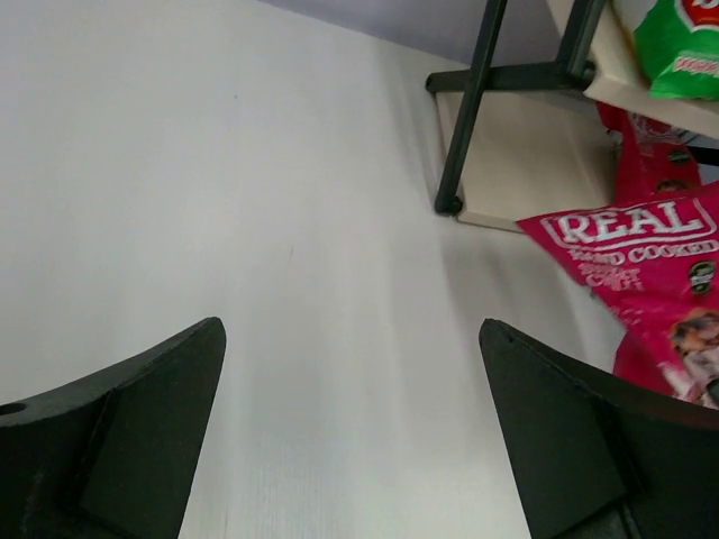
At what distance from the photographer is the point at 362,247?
18.89 inches

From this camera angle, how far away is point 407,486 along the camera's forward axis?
15.30 inches

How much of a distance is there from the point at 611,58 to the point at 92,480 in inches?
17.67

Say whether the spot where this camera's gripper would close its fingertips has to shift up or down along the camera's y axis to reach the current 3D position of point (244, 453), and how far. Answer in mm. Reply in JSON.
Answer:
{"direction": "down", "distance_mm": 126}

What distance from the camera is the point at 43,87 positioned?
42.5 centimetres

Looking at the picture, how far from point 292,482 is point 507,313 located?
304 mm

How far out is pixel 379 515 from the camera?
37.0 centimetres

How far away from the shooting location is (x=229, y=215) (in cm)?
44.0

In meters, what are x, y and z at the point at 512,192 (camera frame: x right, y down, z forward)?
(0.198, -0.106, 0.572)

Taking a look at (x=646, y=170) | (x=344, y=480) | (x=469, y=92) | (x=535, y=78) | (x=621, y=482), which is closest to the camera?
(x=621, y=482)

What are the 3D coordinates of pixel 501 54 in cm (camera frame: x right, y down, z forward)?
(22.8, -35.6, 70.5)

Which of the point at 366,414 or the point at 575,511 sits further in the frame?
the point at 366,414

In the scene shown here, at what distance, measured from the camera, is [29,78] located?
42.3cm

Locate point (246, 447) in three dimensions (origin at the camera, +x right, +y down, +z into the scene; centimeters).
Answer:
(-9.3, 14.2, 35.5)

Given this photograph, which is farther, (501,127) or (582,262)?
(501,127)

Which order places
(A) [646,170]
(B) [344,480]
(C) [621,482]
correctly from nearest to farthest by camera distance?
(C) [621,482] → (B) [344,480] → (A) [646,170]

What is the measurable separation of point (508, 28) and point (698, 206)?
0.429 m

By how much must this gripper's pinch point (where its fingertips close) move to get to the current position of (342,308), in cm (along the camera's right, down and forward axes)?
(-1.7, 1.5, 29.1)

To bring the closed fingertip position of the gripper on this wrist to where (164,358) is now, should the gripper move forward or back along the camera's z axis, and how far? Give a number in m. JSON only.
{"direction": "back", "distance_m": 0.046}

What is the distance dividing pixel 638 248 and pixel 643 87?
13.7 centimetres

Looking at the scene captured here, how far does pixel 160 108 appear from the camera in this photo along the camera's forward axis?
0.462 m

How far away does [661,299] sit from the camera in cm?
34.6

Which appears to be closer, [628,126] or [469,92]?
[469,92]

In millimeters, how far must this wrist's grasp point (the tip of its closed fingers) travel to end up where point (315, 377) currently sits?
266

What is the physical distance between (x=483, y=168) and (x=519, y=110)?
0.531 feet

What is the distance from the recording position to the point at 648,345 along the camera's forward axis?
0.325 m

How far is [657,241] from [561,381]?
358 mm
